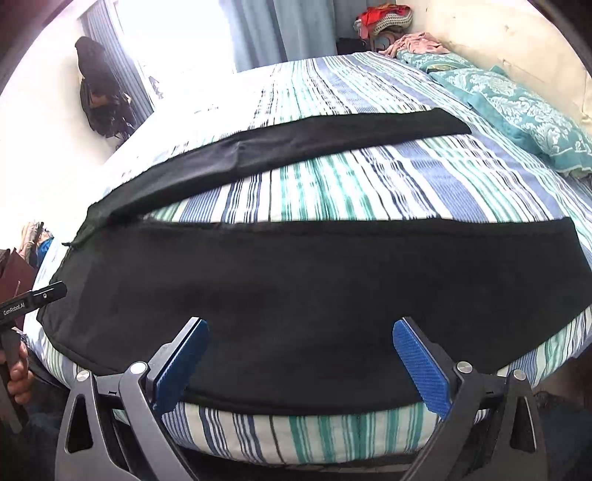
Q1. From the camera, how far is the surface at <113, 201>? Reply in plain English.
A1. Estimated at 34.9 centimeters.

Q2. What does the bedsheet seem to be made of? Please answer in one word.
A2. Fabric

Q3. Let me know how far beyond the surface at <182, 355> the surface at <199, 128> sits along the viewing direction. Reply in plain English.
A3. It's 44.0 centimeters deeper.

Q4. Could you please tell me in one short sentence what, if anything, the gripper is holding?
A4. The gripper isn't holding anything between its open jaws.

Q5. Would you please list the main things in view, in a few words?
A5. Bed, striped sheet, black cloth, pillows, curtains, hanging bag, folded clothes, hand, gripper jaws

Q6. Distance of the striped bedsheet at <333, 184> from the lens? Reply in plain English.
A6. The striped bedsheet at <333, 184> sits about 25.7 centimeters away.

Q7. Compare the depth of the surface at <329, 208> and the surface at <219, 123>; which is closer to the camera? Reply in plain English.
A7. Should be the surface at <329, 208>.

